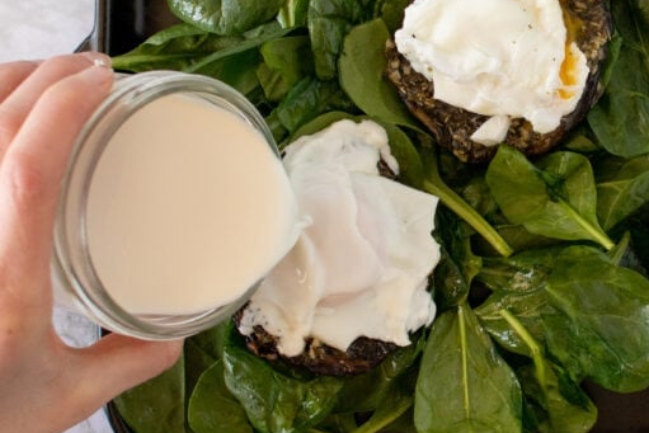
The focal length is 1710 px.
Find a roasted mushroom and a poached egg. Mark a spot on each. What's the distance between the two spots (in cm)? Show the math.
Roasted mushroom: pixel (501, 46), depth: about 59.7 cm
Poached egg: pixel (349, 246), depth: about 59.8 cm
Offset across the image: about 8.8 cm
Depth offset = 59.8 - 59.7 = 0.1 cm
Distance = sqrt(offset across the image^2 + depth offset^2) = sqrt(8.8^2 + 0.1^2) = 8.8 cm
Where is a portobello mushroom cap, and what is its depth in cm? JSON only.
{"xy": [577, 27], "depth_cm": 60.7}
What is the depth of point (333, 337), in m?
0.608
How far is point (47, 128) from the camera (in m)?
0.488
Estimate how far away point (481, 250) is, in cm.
64.2
